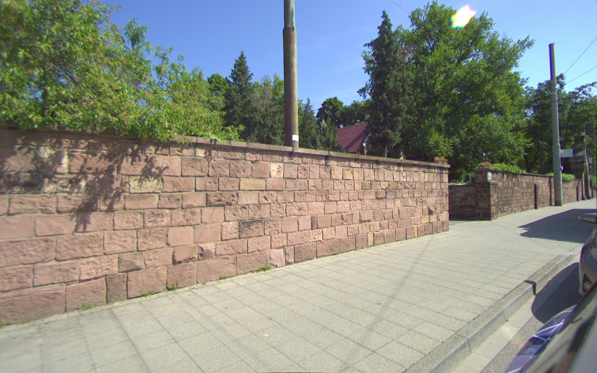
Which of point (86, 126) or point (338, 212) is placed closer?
point (86, 126)

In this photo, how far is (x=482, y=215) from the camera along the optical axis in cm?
1271

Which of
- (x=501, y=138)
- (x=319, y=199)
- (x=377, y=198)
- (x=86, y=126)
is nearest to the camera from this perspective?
(x=86, y=126)

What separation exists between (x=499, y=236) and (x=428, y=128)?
18840mm

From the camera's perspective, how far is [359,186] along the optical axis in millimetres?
6529

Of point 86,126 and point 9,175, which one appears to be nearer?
point 9,175

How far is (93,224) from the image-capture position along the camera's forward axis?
3.46 metres

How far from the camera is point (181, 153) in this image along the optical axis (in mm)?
4095

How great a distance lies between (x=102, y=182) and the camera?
3.50 m

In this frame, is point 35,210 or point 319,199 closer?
point 35,210

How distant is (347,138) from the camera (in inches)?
2011

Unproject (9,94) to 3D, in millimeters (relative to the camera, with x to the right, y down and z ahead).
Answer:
(-2441, -733, 2640)

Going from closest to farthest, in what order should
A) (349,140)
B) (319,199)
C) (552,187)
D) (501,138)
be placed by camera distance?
(319,199) < (552,187) < (501,138) < (349,140)

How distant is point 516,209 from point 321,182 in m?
13.8

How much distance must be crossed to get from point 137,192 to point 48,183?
0.85 metres

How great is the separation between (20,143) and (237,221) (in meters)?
2.59

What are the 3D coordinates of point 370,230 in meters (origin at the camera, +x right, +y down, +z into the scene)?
(1.66, 0.99, 6.74)

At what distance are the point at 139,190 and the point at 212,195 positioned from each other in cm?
94

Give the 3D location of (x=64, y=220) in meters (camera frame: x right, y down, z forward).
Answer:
(-2.43, 0.38, 3.26)

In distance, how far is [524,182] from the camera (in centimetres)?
1593

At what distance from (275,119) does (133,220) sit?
2196cm

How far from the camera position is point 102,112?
3.52 m

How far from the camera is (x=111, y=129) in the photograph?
3527 millimetres
